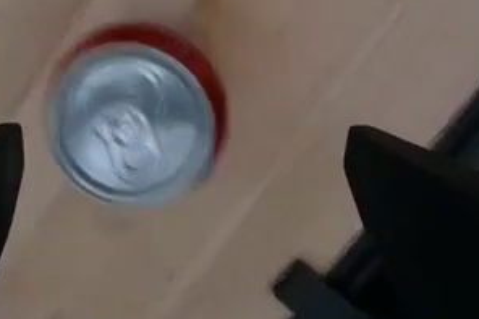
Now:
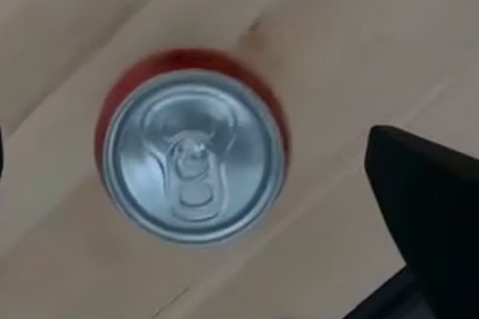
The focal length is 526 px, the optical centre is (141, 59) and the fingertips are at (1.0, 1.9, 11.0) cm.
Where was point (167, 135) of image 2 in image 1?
[101, 109]
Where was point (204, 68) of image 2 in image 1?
[125, 41]
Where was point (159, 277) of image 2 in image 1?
[166, 238]
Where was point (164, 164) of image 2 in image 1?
[104, 137]
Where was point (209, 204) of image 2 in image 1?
[152, 164]
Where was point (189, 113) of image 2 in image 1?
[117, 85]
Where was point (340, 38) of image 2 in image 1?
out of view
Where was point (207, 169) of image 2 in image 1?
[143, 132]
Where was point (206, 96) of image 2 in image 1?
[130, 66]
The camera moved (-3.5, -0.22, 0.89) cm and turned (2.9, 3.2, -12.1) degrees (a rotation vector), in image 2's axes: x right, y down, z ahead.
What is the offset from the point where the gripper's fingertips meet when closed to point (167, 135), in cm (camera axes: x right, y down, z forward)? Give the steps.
Match in image 1: (101, 109)
Lens distortion: small
With the camera's turn undone = (101, 109) rotated by (-2.9, -3.2, 12.1) degrees = (59, 123)
Disparity in x = 59 − 167 = -108 px
Pixels from centre = 59 − 141 = -82 px
Depth = (focal length × move right − pixels from centre × move ahead) ÷ disparity = (526 × (-3.5) − (-82) × 0.89) ÷ (-108) = (-1841 − (-72.98)) ÷ (-108) = -1768.02 ÷ (-108) = 16.4 cm
Right of the camera = (x − centre x) × depth ÷ focal length = (167 − 141) × 16.4 ÷ 526 = 0.8 cm
Down from the camera = (y − centre y) × depth ÷ focal length = (135 − 59) × 16.4 ÷ 526 = 2.4 cm
Offset = (right, down, depth) − fingertips = (0.8, 2.4, 16.4) − (1.0, 1.9, 11.0) = (-0.2, 0.5, 5.4) cm
Is that point where the fingertips would close? no
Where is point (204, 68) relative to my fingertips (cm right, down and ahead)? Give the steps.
Match in image 1: (125, 41)
Lens distortion: small
With the camera's turn undone = (125, 41) rotated by (-2.9, -3.2, 12.1) degrees = (97, 61)
Disparity in x = 97 − 204 = -107 px
Pixels from centre = 97 − 141 = -44 px
Depth = (focal length × move right − pixels from centre × move ahead) ÷ disparity = (526 × (-3.5) − (-44) × 0.89) ÷ (-107) = (-1841 − (-39.16)) ÷ (-107) = -1801.84 ÷ (-107) = 16.8 cm
Right of the camera = (x − centre x) × depth ÷ focal length = (204 − 141) × 16.8 ÷ 526 = 2.0 cm
Down from the camera = (y − centre y) × depth ÷ focal length = (68 − 59) × 16.8 ÷ 526 = 0.3 cm
Offset = (right, down, depth) − fingertips = (2.0, 0.3, 16.8) − (1.0, 1.9, 11.0) = (1.0, -1.6, 5.8) cm
Is that point where the fingertips would close? no
